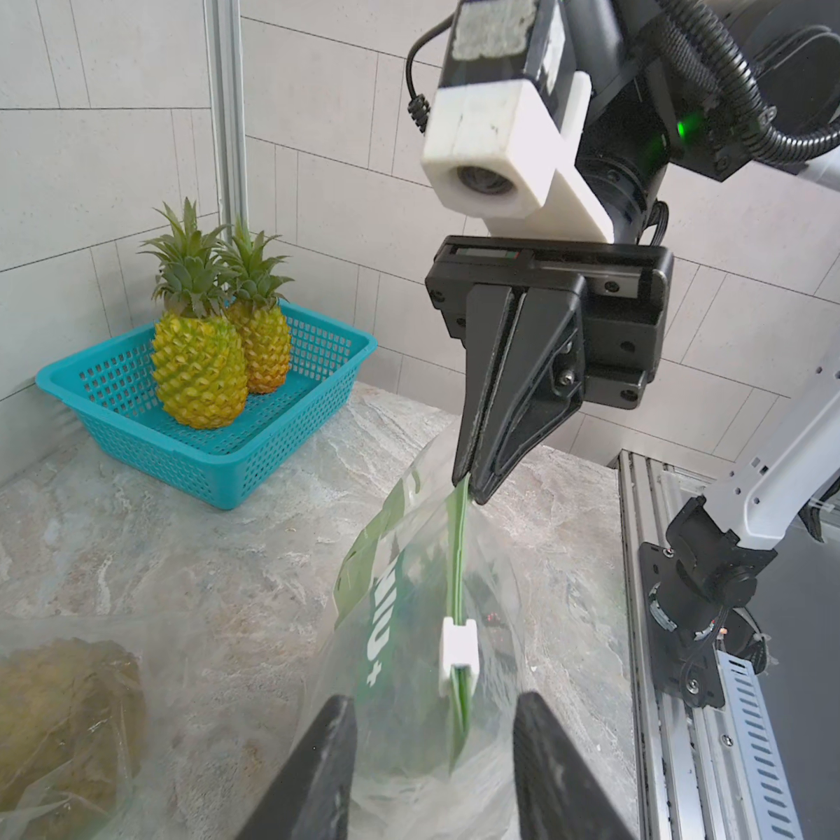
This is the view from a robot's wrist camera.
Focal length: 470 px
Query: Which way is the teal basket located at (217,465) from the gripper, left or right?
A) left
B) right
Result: A)
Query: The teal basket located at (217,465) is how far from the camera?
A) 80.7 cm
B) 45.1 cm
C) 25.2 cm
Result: B)
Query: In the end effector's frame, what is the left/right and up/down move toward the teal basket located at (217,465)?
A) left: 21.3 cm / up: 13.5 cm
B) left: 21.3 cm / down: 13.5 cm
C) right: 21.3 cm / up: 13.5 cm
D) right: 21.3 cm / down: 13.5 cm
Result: B)
